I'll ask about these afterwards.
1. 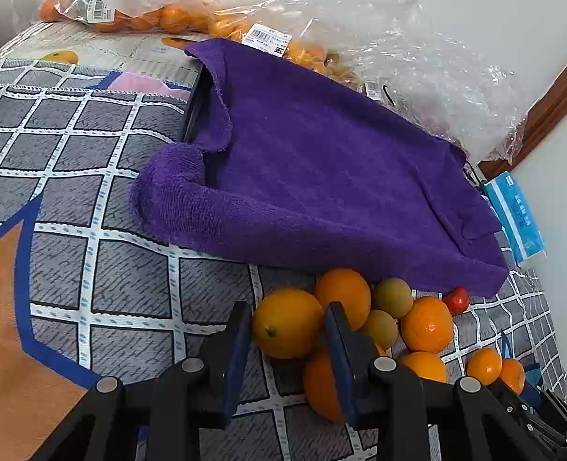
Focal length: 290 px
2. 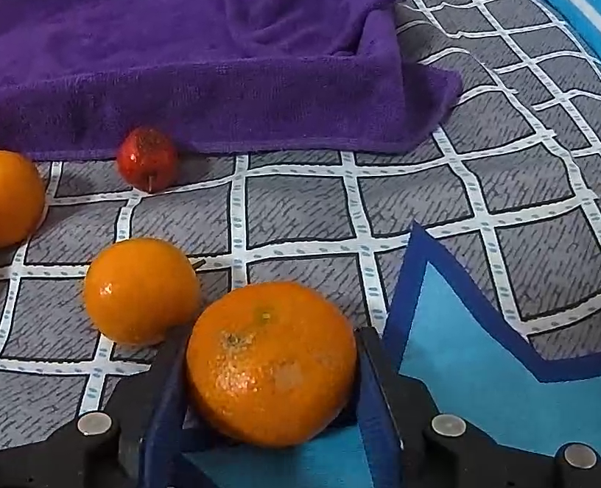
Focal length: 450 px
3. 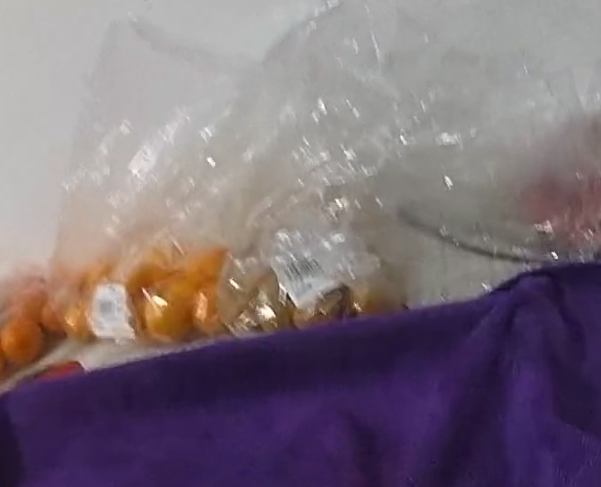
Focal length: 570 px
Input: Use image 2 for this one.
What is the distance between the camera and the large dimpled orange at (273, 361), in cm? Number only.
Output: 9.5
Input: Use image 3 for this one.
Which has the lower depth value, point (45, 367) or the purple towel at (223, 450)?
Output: purple towel at (223, 450)
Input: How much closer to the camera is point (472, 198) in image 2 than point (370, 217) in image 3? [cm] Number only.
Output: 14.1
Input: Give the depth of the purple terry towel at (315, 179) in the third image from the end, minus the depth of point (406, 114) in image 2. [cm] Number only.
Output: 3.9
